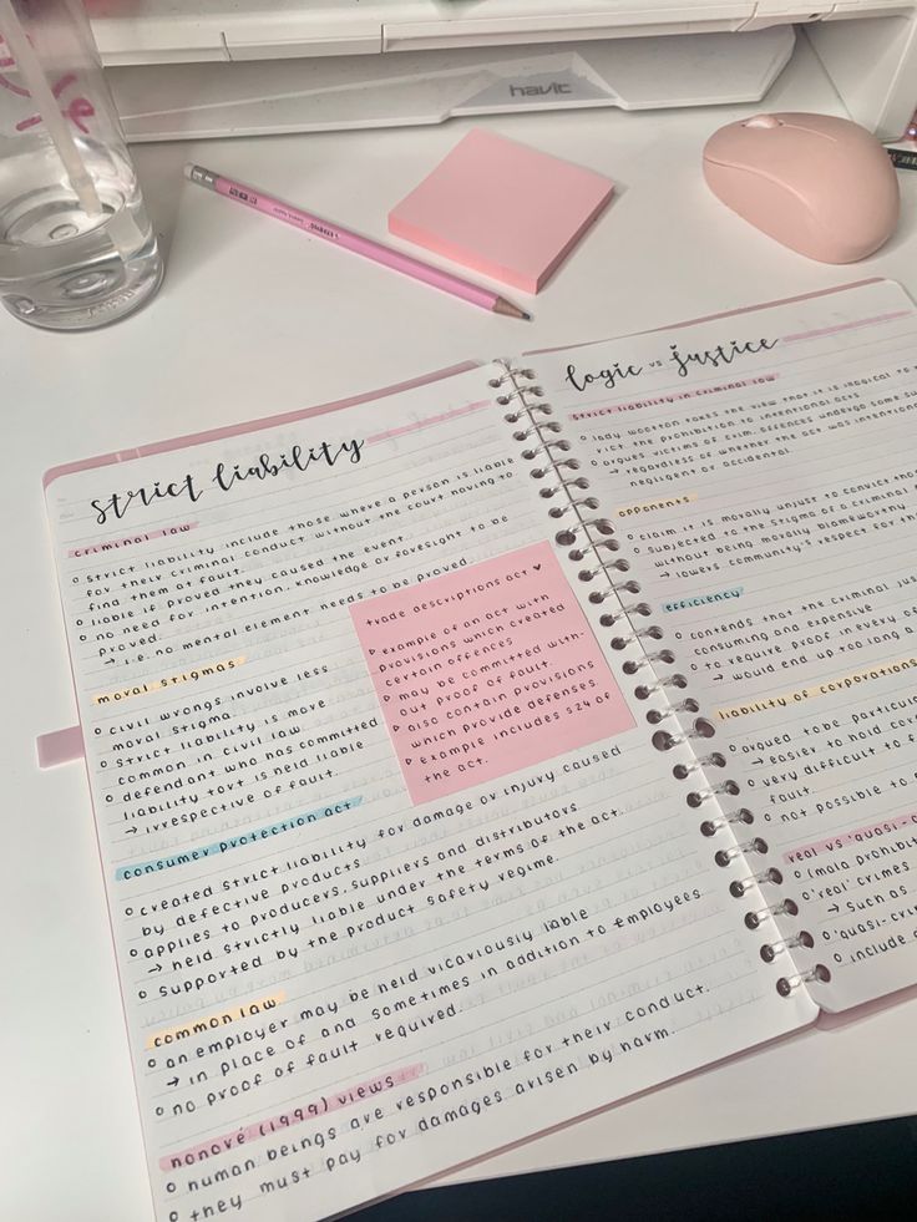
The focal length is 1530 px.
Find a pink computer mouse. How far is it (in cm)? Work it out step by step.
Position in the image: (806, 182)
Edge pixels: (707, 142), (896, 219)
Size in pixels = sqrt((896 - 707)**2 + (219 - 142)**2) = 204 px
Real size ~ 8.2 cm
Distance from the camera = focal length * real size / size in pixels = 1530 * 8.2 / 204 = 61.5 cm
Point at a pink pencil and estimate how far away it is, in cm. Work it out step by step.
Position in the image: (354, 242)
Edge pixels: (185, 170), (528, 317)
Size in pixels = sqrt((528 - 185)**2 + (317 - 170)**2) = 373 px
Real size ~ 15.4 cm
Distance from the camera = focal length * real size / size in pixels = 1530 * 15.4 / 373 = 63.2 cm
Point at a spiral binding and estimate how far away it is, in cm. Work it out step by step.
Position in the image: (663, 740)
Edge pixels: (503, 361), (802, 984)
Size in pixels = sqrt((802 - 503)**2 + (984 - 361)**2) = 691 px
Real size ~ 24.6 cm
Distance from the camera = focal length * real size / size in pixels = 1530 * 24.6 / 691 = 54.5 cm
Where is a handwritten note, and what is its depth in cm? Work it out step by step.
Position in the image: (487, 673)
Edge pixels: (375, 683), (607, 663)
Size in pixels = sqrt((607 - 375)**2 + (683 - 663)**2) = 233 px
Real size ~ 8.0 cm
Distance from the camera = focal length * real size / size in pixels = 1530 * 8.0 / 233 = 52.5 cm
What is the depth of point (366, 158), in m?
0.659
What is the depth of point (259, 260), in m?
0.633
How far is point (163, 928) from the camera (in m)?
0.484
